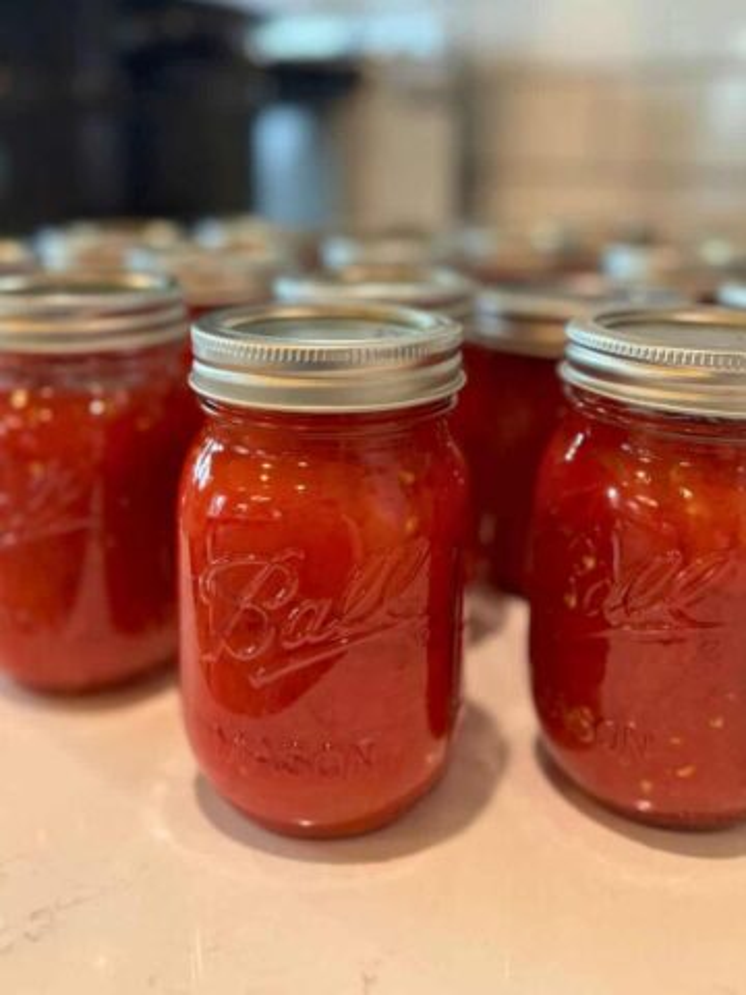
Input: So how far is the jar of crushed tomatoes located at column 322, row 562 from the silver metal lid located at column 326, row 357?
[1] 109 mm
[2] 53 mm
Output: [2]
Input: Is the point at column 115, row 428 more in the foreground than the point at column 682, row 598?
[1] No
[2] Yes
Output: [1]
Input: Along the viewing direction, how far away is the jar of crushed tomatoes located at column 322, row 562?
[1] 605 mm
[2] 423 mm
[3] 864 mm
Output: [2]
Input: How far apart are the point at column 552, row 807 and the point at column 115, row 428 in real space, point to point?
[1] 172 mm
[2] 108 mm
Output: [1]
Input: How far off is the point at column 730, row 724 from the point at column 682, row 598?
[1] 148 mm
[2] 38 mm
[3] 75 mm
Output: [2]
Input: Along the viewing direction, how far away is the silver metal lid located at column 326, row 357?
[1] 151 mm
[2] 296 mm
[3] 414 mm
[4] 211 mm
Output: [3]
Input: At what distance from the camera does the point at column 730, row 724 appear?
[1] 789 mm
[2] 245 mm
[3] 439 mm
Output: [3]
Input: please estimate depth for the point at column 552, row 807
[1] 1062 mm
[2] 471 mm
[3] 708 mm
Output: [2]
